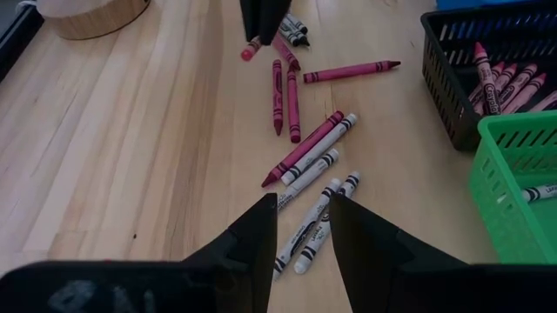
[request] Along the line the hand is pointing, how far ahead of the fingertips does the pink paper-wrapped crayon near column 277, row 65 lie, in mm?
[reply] 204 millimetres.
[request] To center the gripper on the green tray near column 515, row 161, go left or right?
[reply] Going by the photo, right.
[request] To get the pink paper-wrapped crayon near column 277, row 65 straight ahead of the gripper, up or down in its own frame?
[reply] The gripper should go up.
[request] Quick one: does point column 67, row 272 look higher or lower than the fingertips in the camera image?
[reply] In the camera image, point column 67, row 272 appears lower than the fingertips.
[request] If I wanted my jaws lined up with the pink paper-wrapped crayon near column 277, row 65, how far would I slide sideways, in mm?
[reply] It comes to 14 millimetres left.
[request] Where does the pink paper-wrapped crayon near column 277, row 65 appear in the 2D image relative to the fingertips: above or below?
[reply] In the 2D image, the pink paper-wrapped crayon near column 277, row 65 is above the fingertips.
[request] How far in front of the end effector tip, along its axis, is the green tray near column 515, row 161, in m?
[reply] About 0.075 metres along the axis.
